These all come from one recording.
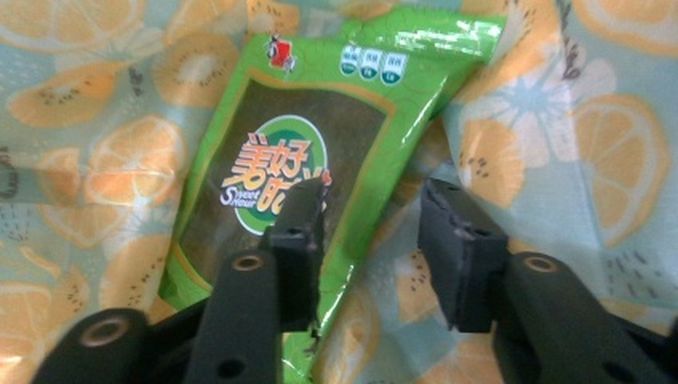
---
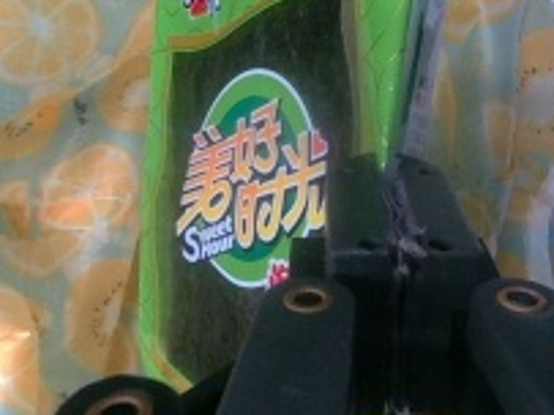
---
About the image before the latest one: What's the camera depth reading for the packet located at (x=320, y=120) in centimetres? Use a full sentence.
From the look of it, the packet located at (x=320, y=120) is 13.4 centimeters from the camera.
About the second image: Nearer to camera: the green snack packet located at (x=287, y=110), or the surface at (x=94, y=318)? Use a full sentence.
Between the green snack packet located at (x=287, y=110) and the surface at (x=94, y=318), the one more in the foreground is the green snack packet located at (x=287, y=110).
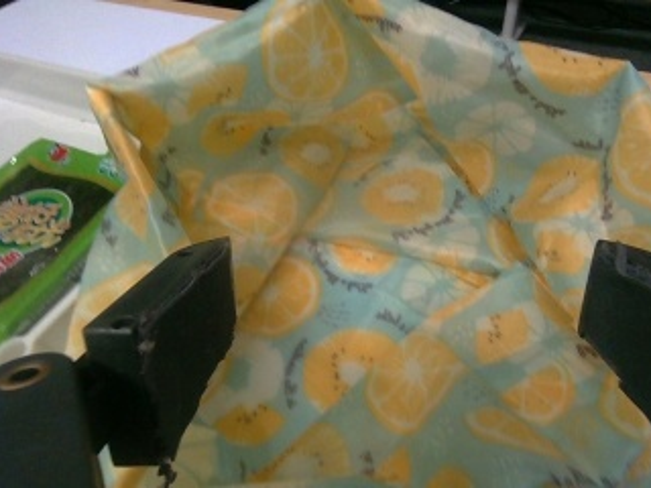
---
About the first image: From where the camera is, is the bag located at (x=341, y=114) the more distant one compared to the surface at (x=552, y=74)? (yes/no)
Yes.
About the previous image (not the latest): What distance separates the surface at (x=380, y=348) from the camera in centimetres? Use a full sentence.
The image puts the surface at (x=380, y=348) at a depth of 8.0 centimeters.
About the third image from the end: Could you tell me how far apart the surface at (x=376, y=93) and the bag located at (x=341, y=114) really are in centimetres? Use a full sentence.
As the crow flies, the surface at (x=376, y=93) to the bag located at (x=341, y=114) is 1.6 centimeters.
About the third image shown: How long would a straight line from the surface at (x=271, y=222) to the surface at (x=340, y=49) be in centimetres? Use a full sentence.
The surface at (x=271, y=222) and the surface at (x=340, y=49) are 8.9 centimeters apart.
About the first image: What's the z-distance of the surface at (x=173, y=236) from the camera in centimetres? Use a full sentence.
The surface at (x=173, y=236) lies at roughly 16.3 centimeters from the camera.
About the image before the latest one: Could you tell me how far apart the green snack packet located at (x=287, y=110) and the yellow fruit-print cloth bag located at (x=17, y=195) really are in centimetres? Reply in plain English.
Straight-line distance, the green snack packet located at (x=287, y=110) to the yellow fruit-print cloth bag located at (x=17, y=195): 18.3 centimeters.
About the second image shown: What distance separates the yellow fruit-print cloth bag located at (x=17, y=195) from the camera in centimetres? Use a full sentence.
In camera coordinates, the yellow fruit-print cloth bag located at (x=17, y=195) has a depth of 27.6 centimeters.
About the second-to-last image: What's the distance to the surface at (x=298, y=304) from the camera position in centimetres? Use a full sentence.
The image puts the surface at (x=298, y=304) at a depth of 7.5 centimeters.
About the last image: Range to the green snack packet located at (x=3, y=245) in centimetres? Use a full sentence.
The distance from the camera to the green snack packet located at (x=3, y=245) comes out to 26.4 centimeters.
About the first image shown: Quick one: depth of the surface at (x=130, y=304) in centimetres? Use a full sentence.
From the lens, the surface at (x=130, y=304) is about 14.9 centimeters away.
